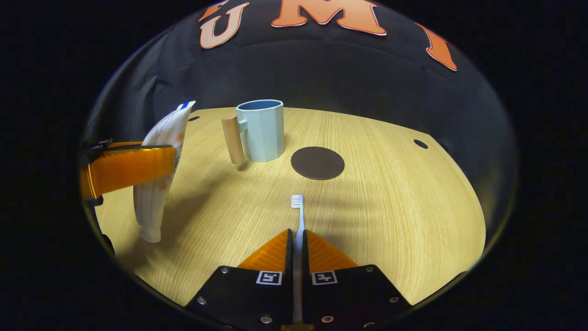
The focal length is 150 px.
Prompt: Find the distance between the surface at 216,229 and the camera. I need it in millimetres.
Response: 140

Prompt: Find the distance between the surface at 224,253 and the camera. I need it in millimetres.
Response: 119

Prompt: Find the distance between the surface at 409,179 and the camera. I need it in millimetres.
Response: 202

Prompt: Find the distance between the surface at 253,95 and the camera. I need it in millimetres.
Response: 458

Prompt: Find the distance between the surface at 245,177 and the camera. I need it in millimetres.
Response: 207

Prompt: Find the distance between the surface at 264,106 and the camera. I need it in millimetres.
Response: 225

